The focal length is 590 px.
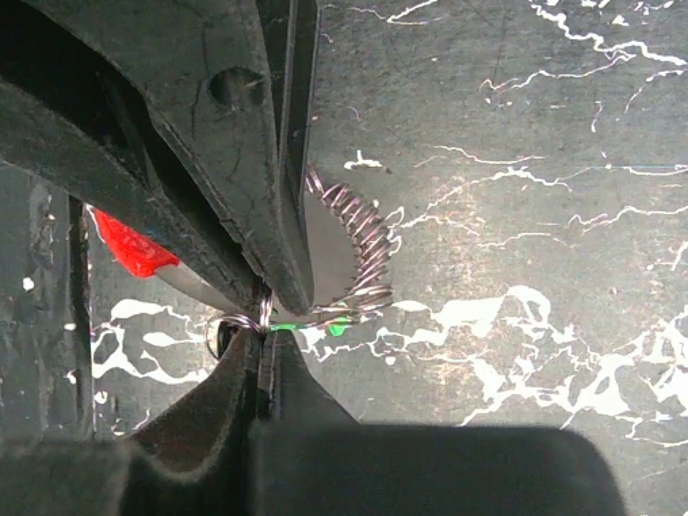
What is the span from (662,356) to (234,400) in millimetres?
237

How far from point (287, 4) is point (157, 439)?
87 millimetres

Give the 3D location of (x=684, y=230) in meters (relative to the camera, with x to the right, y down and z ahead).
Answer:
(0.146, -0.012, 0.265)

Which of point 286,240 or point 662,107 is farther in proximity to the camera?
point 662,107

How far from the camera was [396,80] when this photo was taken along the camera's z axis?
0.27 metres

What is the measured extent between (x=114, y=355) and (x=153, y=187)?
0.20m

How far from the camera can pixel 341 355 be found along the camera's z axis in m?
0.27

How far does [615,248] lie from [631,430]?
8.2 centimetres

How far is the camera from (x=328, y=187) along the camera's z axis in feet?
0.88

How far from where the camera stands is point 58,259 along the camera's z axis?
0.28 meters

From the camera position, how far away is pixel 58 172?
3.68 inches

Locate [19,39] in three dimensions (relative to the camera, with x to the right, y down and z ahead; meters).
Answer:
(-0.042, -0.028, 0.072)

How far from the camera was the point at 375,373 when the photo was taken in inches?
10.76

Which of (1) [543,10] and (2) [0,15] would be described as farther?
(1) [543,10]

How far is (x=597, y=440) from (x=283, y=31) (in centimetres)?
23.6

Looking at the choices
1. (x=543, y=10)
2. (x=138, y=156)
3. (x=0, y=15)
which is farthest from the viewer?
(x=543, y=10)

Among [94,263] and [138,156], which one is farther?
[94,263]

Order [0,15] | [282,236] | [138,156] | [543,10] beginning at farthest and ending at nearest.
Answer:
[543,10], [282,236], [138,156], [0,15]

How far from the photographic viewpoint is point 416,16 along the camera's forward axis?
262 mm

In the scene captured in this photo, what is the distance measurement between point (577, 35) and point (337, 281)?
0.482ft

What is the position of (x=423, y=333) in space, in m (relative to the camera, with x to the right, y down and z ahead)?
(0.035, 0.035, 0.271)

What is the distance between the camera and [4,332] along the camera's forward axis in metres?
0.28

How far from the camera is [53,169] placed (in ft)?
0.30
